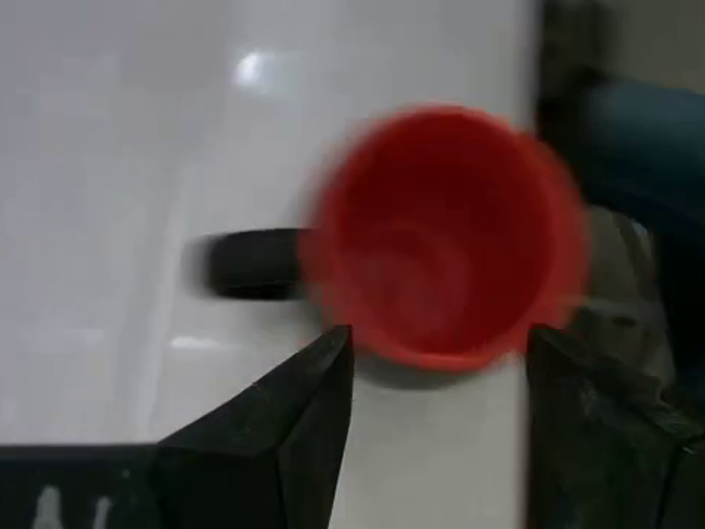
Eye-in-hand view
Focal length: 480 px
How far back from the spot at column 254, row 400 is the spot at column 206, row 210 along the optical axis, in centimeters? Reply in plain English. Answer: Looks like 18 centimetres.
How far back from the spot at column 234, row 503 is the spot at column 87, row 246 along the optical axis, in centimeters? Reply in plain English. Answer: Looks like 19 centimetres.
Camera-to-spot at column 176, row 202 range, in centimeters? Reply in plain English. Answer: Roughly 25 centimetres from the viewpoint.
If you measured straight from the spot at column 176, row 202 to the spot at column 87, row 246 with a ruler, what would you get, in centimeters? Reply in plain English. Answer: They're about 5 centimetres apart.
If I drew a straight line from the spot at column 206, row 210 to the spot at column 254, row 400, how long would it be, in centimeters? Reply in plain English. Answer: My estimate is 19 centimetres.
How far from the camera would you say the spot at column 159, row 397 is, in centimeters? Reply in plain English. Answer: Roughly 23 centimetres from the viewpoint.
